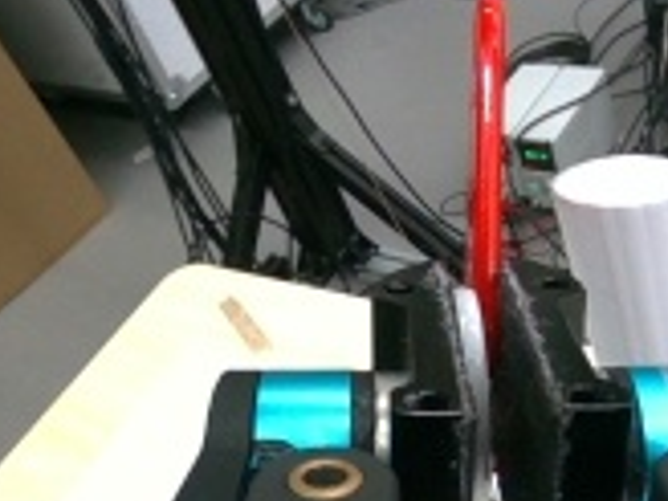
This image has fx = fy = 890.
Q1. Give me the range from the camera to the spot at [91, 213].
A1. 1.98 m

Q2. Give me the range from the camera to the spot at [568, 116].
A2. 1.41 m

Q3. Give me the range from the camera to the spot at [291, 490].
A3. 0.07 m

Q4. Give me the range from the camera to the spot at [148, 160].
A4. 2.11 m

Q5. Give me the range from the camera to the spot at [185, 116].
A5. 2.18 m

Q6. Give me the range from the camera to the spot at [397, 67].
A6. 2.03 m

